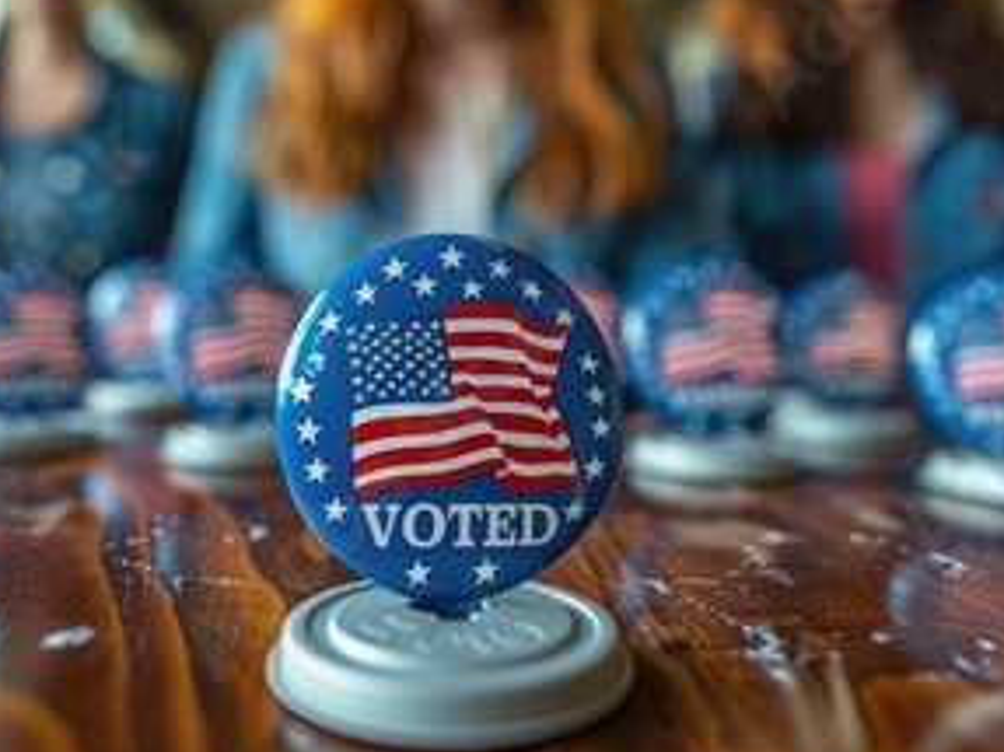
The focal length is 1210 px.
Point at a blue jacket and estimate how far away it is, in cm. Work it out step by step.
Position in the image: (362, 215)
Edge pixels: (190, 169), (662, 250)
Apparent size = sqrt((662 - 190)^2 + (250 - 169)^2) = 479 px
Actual size: about 45.0 cm
Depth = focal length * actual size / apparent size = 1210 * 45.0 / 479 = 113.7 cm
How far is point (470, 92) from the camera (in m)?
1.106
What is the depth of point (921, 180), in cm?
108.9
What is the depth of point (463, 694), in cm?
37.2
